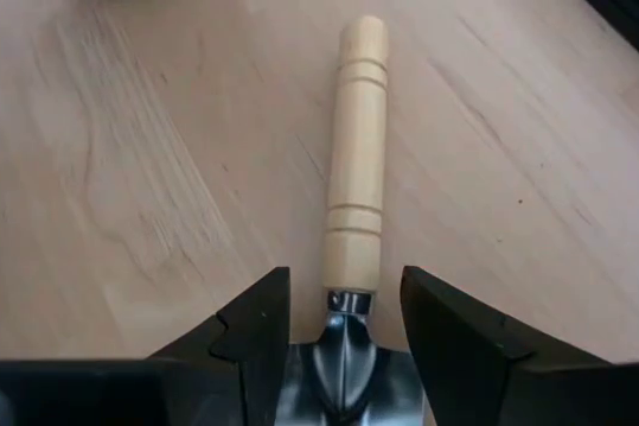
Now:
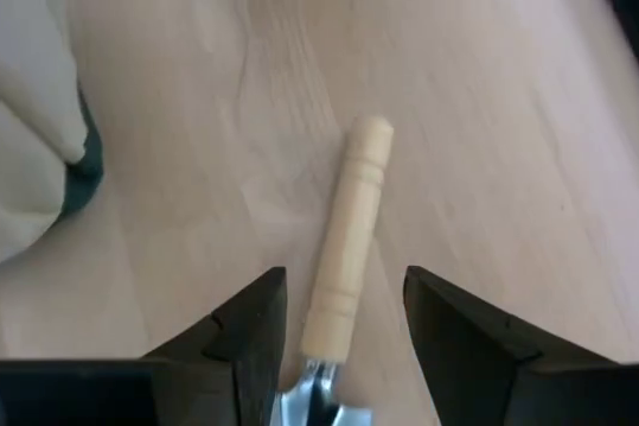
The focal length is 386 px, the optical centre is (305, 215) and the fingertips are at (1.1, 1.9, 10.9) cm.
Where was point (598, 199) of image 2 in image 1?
[565, 172]
